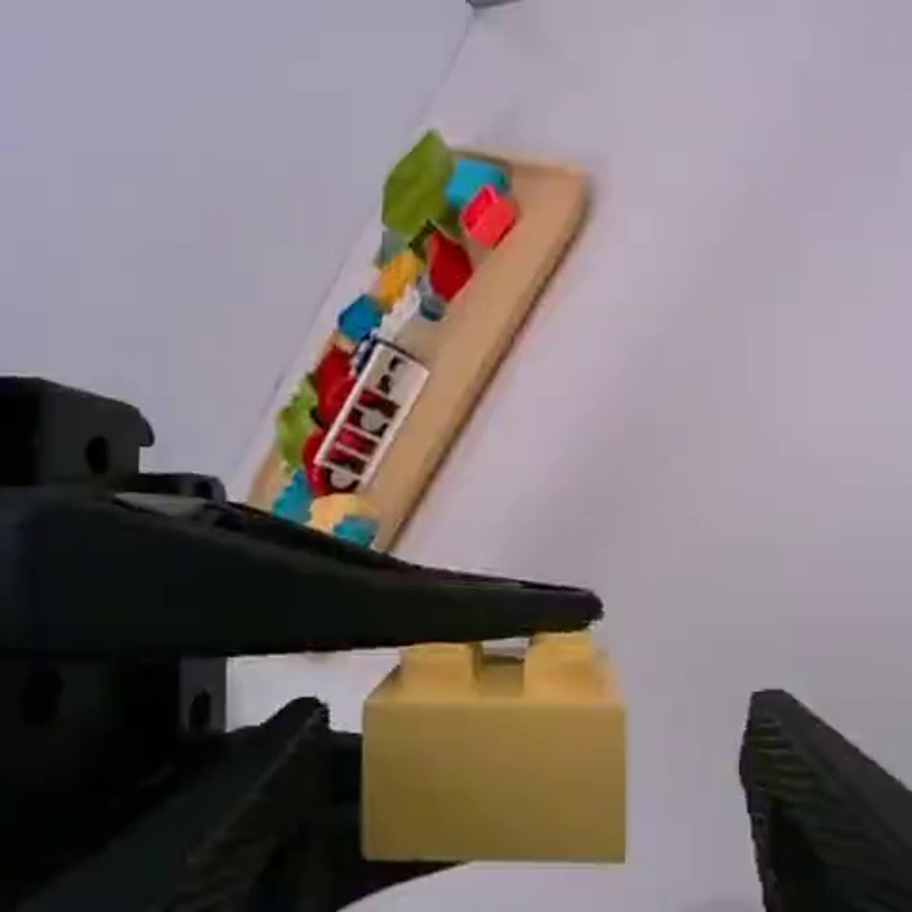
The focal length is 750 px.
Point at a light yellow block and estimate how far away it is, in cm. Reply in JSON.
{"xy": [493, 751], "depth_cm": 8.2}
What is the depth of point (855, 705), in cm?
24.3
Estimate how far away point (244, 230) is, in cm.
73.2
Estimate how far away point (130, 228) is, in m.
0.687
